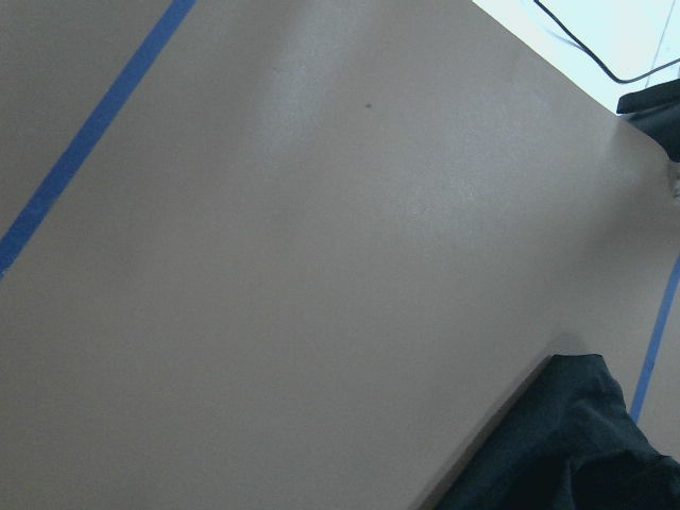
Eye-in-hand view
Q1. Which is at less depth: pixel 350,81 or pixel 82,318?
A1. pixel 82,318

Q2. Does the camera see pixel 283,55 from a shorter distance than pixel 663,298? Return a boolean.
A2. true

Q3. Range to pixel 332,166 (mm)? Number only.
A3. 296

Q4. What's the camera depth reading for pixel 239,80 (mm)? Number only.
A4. 282

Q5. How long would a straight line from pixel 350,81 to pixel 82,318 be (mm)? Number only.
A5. 203

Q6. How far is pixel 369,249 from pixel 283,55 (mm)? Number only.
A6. 126

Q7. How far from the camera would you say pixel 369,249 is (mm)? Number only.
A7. 298

